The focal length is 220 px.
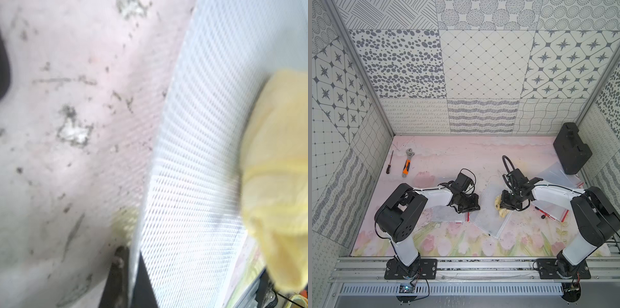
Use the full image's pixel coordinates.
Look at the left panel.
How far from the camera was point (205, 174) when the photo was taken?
0.118m

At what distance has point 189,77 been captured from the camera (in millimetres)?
83

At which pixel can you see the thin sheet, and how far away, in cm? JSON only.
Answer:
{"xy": [207, 148], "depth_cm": 11.2}

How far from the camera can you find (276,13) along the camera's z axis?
0.115 meters

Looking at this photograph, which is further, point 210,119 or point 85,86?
point 210,119

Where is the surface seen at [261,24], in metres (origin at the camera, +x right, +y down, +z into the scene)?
(0.052, -0.059, 0.108)

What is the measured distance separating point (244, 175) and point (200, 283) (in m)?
0.084

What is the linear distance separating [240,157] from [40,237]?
11.4 cm

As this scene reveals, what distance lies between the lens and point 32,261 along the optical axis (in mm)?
64

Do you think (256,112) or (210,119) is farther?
(256,112)

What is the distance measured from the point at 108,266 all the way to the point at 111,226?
0.019m

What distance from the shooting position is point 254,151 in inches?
4.92

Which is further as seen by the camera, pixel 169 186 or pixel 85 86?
pixel 169 186

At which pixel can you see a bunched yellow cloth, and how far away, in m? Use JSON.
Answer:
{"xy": [298, 161], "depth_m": 0.111}

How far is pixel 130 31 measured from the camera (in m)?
0.061

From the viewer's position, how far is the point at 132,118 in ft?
0.235

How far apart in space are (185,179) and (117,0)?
2.97 inches

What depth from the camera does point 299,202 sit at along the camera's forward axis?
11.4 centimetres

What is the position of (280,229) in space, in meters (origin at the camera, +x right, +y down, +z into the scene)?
(0.066, 0.037, 0.128)
